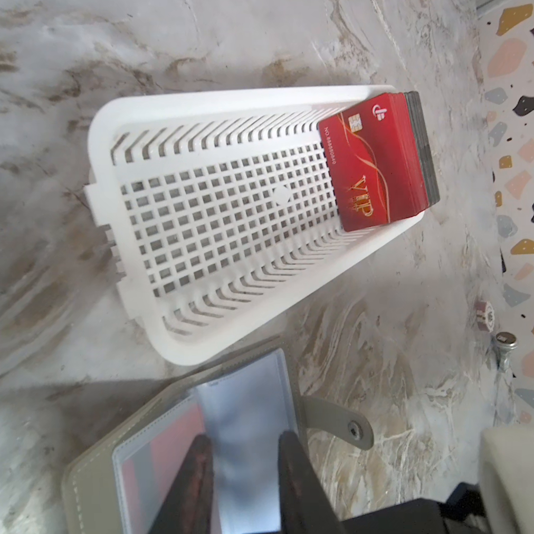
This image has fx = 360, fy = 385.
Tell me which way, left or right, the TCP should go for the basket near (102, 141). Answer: To reach the basket near (102, 141), the hand has to go left.
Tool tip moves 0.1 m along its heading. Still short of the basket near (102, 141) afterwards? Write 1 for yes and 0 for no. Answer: 0
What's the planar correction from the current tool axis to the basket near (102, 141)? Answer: To center the basket near (102, 141) on the tool axis, the gripper moves 0.053 m to the left and 0.063 m up.
